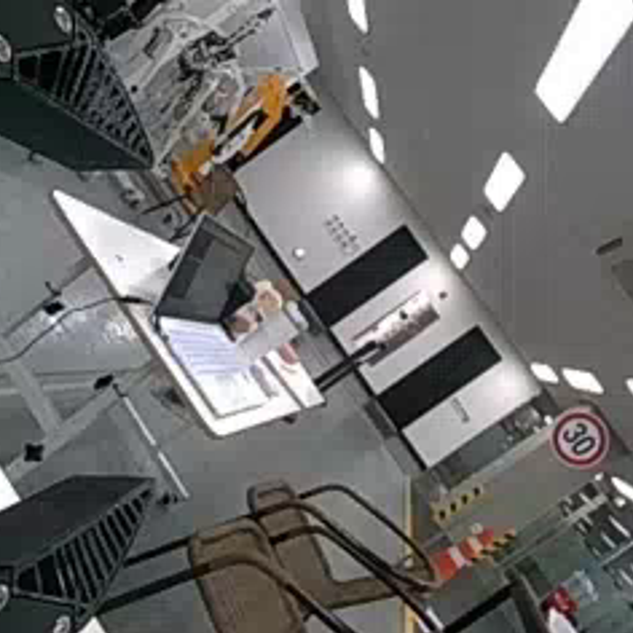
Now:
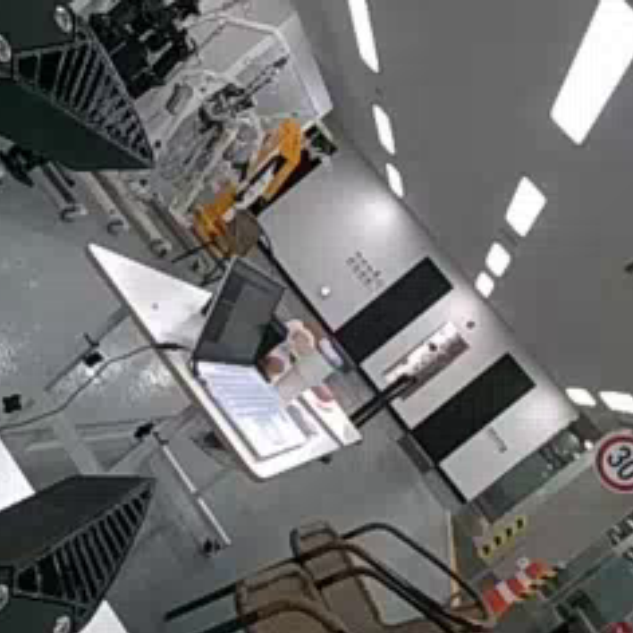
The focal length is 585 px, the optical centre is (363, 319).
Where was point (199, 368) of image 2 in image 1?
[162, 324]
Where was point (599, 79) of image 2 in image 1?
[585, 58]
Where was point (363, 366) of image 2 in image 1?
[333, 330]
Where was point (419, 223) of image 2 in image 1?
[399, 191]
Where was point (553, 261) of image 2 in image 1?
[528, 238]
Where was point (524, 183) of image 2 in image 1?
[504, 159]
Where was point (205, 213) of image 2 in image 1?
[181, 165]
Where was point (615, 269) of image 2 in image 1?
[587, 250]
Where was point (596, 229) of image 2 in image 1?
[572, 209]
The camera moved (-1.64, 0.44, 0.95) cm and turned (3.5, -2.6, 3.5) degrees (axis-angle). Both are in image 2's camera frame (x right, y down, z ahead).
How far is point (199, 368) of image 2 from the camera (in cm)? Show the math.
Same point in image 1: (162, 324)
Lens distortion: small
With the camera's turn undone = (162, 324) rotated by (-3.5, 2.6, -3.5) degrees = (192, 371)
Shift in x = 192 - 199 = -7 px, too small to triangulate
Estimated depth ~ 116.0 cm
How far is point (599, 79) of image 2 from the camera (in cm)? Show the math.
Same point in image 1: (585, 58)
Lens distortion: small
With the camera's turn undone = (585, 58) rotated by (-3.5, 2.6, -3.5) degrees = (594, 82)
Shift in x = 594 - 599 = -5 px, too small to triangulate
Estimated depth ~ 293.0 cm
